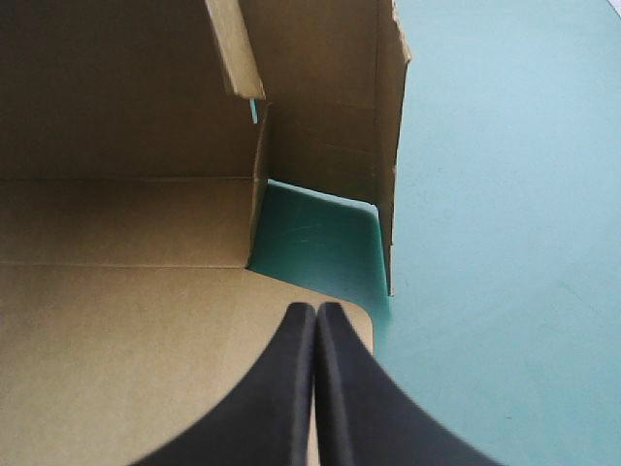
sideways offset of the box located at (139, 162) from fingertips: Left: 142 mm
axial distance tip to the box: 279 mm
